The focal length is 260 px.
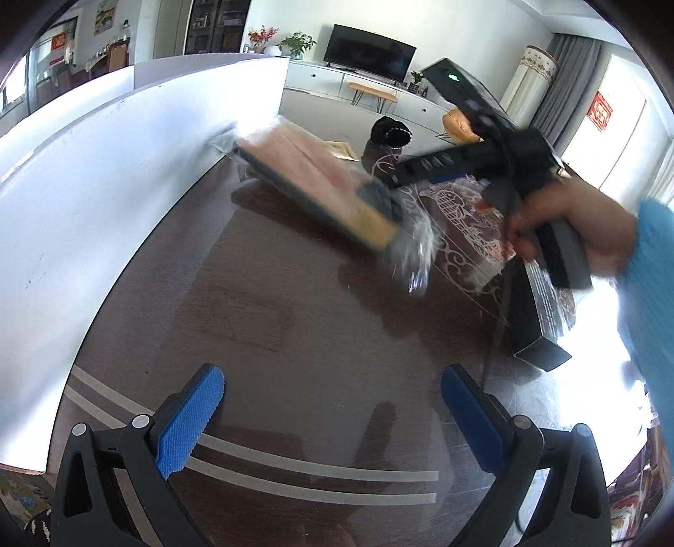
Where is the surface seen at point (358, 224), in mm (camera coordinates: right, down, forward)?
(20, -49, 183)

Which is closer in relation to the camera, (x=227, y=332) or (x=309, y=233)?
(x=227, y=332)

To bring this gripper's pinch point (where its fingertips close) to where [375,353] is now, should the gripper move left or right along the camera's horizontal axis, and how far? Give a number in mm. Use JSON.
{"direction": "right", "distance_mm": 26}

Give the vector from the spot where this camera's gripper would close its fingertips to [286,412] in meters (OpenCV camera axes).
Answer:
(-0.021, 0.024, -0.016)

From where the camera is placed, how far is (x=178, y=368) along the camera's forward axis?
0.111m

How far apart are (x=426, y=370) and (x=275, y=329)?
0.304ft

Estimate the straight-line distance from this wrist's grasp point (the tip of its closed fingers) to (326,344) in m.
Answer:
0.012

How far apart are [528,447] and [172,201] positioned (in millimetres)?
244

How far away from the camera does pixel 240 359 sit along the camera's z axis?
0.124 metres

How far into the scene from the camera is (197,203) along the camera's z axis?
17.9 centimetres

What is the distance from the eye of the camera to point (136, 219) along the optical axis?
0.127 meters

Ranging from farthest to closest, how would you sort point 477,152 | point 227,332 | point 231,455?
point 477,152 → point 227,332 → point 231,455

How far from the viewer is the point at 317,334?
0.470 ft

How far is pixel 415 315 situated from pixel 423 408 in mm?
63

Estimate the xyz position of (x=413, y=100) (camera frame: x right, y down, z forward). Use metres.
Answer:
(0.842, -1.951, 2.011)

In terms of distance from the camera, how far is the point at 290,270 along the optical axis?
164 mm

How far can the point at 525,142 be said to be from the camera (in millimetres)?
123

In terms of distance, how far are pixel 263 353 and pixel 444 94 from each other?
0.242 metres

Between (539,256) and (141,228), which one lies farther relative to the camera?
(539,256)

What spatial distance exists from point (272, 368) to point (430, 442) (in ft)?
0.317

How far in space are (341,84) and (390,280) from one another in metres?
2.795

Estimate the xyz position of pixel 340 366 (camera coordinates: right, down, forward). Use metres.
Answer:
(0.005, 0.040, 0.135)

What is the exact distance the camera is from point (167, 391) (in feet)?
0.337

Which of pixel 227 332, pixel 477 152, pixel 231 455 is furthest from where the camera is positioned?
pixel 477 152

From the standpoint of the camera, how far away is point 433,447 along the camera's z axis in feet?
0.388

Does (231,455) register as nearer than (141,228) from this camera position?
Yes

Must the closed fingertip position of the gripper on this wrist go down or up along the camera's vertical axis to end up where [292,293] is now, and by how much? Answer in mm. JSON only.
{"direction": "up", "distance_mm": 34}
